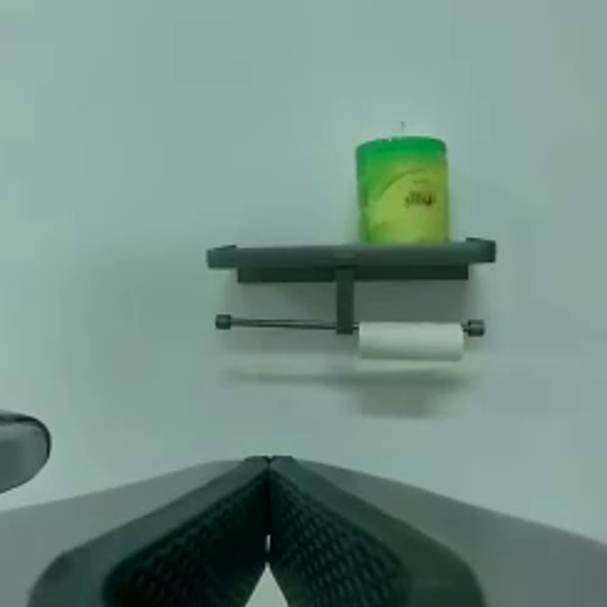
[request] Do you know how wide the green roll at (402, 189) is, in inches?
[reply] 3.6 in
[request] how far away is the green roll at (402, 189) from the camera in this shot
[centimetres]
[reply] 33.7 cm
